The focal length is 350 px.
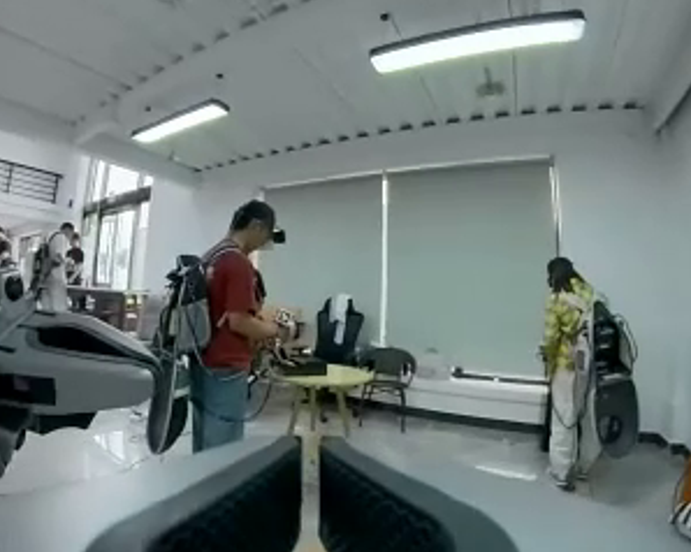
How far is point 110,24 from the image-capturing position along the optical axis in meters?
1.715

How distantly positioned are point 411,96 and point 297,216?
1995 millimetres

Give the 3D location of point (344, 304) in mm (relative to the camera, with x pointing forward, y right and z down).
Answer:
(3539, -9, 294)

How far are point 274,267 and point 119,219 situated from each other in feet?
10.085

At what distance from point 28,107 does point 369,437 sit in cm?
447.9

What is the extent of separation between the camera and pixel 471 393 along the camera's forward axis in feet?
10.196

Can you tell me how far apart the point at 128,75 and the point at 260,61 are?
114.0 centimetres

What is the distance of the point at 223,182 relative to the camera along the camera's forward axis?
453.3cm

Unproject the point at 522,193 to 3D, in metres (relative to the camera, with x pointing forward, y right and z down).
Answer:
(3.137, 1.689, -0.774)

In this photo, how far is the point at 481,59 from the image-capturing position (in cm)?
221.1

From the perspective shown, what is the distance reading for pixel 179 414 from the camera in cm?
132.6

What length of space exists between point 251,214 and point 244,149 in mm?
2814

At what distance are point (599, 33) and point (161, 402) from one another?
3220mm

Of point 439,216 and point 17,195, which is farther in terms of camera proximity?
point 17,195

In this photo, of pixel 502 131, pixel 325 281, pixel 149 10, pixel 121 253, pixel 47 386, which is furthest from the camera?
pixel 121 253

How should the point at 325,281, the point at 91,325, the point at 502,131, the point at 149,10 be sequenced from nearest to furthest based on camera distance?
the point at 91,325
the point at 149,10
the point at 502,131
the point at 325,281

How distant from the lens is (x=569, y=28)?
137.9 cm

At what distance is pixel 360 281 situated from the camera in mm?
3816

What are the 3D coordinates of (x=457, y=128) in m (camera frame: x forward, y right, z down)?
(3.257, 1.120, -1.440)

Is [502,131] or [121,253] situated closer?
[502,131]

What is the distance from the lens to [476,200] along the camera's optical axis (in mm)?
3327

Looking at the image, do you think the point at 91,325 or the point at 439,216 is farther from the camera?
the point at 439,216

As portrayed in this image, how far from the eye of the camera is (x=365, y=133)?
3.540 meters
